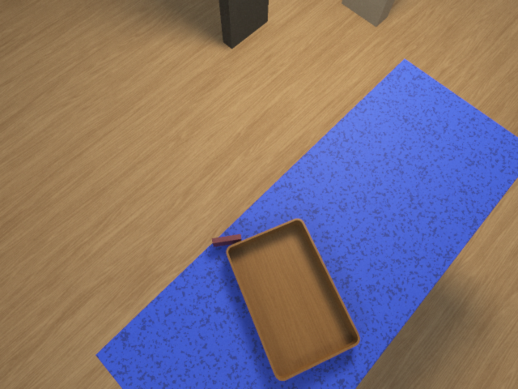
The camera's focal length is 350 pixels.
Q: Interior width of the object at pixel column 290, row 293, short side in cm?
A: ~22.4 centimetres
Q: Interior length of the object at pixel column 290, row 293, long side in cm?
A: ~35.0 centimetres
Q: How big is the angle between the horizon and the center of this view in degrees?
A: ~69 degrees
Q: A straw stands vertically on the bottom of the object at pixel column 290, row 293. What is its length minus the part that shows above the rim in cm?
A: ~4.4 centimetres
